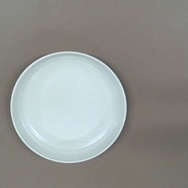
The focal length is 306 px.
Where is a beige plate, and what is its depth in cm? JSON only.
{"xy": [68, 107], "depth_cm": 54.1}
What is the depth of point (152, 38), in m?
0.53
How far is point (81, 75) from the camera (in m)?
0.53
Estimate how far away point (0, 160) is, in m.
0.56
